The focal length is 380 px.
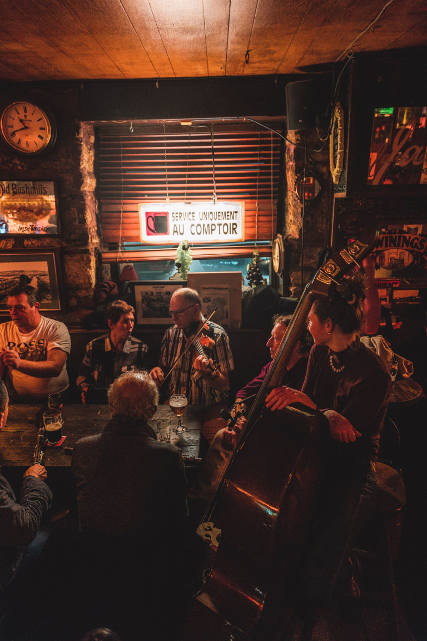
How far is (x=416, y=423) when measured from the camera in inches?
145

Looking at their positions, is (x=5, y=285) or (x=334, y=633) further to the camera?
(x=5, y=285)

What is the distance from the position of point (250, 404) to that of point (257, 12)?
110 inches

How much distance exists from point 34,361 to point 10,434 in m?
0.91

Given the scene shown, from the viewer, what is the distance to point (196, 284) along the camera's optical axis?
430 cm

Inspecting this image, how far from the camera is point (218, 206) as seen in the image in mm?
4500

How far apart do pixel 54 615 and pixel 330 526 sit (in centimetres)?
157

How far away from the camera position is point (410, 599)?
8.21ft

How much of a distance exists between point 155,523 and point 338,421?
1.10 m

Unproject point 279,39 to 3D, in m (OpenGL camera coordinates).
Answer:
(0.54, 2.26, -3.05)

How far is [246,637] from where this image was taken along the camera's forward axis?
170cm

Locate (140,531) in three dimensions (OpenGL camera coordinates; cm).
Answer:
(-38, -110, -197)

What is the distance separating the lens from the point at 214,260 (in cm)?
490

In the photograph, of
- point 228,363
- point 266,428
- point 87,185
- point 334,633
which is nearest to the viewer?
point 266,428

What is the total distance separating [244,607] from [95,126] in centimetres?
484

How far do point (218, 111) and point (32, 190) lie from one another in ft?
7.38

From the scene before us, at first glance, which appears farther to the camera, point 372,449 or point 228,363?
point 228,363

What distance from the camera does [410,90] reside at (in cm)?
331

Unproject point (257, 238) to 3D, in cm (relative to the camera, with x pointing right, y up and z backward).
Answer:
(56, 104, -482)

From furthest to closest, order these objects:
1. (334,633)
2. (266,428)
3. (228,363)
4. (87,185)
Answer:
1. (87,185)
2. (228,363)
3. (334,633)
4. (266,428)

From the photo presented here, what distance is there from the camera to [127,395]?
208 cm

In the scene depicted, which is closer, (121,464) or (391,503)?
(121,464)

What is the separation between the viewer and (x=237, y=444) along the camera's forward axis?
2.03m
